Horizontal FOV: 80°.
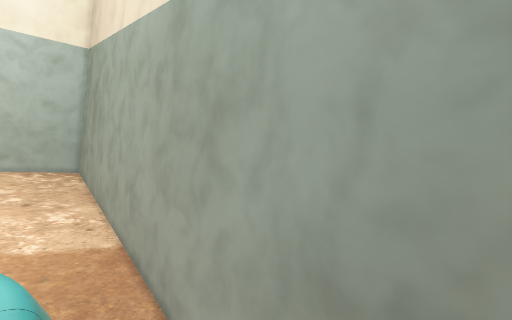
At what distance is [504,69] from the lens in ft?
0.95

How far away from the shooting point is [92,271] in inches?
42.50

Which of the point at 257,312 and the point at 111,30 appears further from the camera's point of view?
the point at 111,30

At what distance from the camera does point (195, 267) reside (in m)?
0.77

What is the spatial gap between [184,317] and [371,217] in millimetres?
633

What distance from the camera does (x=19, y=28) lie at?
2033 millimetres

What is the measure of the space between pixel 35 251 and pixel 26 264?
0.332ft

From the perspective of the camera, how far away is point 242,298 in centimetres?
60.5

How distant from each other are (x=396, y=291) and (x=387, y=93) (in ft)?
0.78

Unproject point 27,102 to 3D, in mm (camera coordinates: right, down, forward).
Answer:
(-1589, -400, 2130)

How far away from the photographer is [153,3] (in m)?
1.13

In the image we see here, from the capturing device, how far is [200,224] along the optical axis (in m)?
0.76

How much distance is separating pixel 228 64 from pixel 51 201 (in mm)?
1538

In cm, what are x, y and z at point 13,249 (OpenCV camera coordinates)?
(-90.6, 33.4, 114.4)

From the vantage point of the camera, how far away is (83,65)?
7.493ft

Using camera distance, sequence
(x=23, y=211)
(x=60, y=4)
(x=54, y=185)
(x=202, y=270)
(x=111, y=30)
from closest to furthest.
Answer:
(x=202, y=270) < (x=23, y=211) < (x=111, y=30) < (x=54, y=185) < (x=60, y=4)

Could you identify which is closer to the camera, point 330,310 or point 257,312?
point 330,310

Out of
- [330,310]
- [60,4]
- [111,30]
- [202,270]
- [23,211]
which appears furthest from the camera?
[60,4]

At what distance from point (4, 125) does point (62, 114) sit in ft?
1.14

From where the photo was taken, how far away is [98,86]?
1.91 metres

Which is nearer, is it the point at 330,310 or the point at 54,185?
the point at 330,310

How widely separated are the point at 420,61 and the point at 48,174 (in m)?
2.54

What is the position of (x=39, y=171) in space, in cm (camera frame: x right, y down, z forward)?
(-158.9, 8.4, 224.7)
